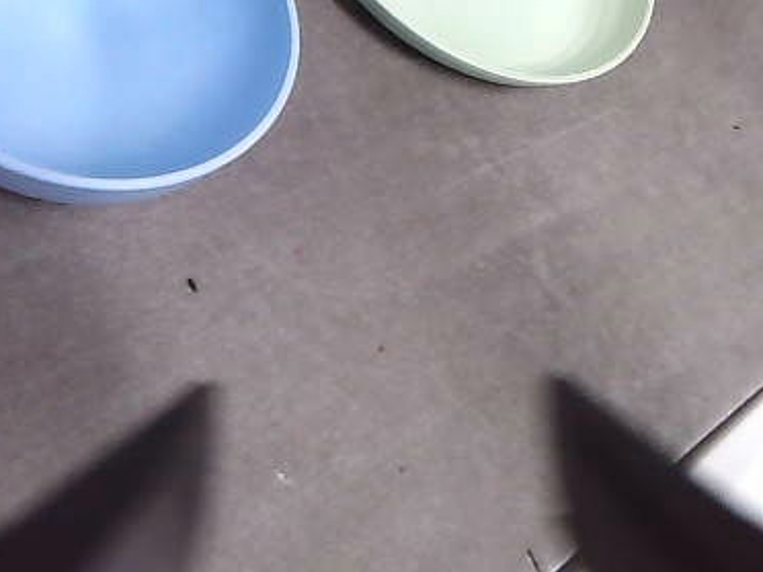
camera depth of the bowl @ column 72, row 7: 34 cm
Own-frame vertical end effector shift toward the bowl: up
sideways offset of the bowl from fingertips: left 11 cm
